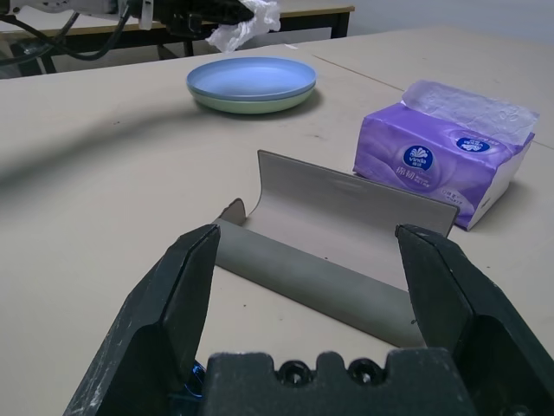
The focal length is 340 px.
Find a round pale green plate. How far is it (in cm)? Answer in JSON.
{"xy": [239, 107], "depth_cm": 45.9}
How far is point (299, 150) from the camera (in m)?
0.39
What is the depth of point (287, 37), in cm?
161.3
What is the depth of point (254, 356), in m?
0.06
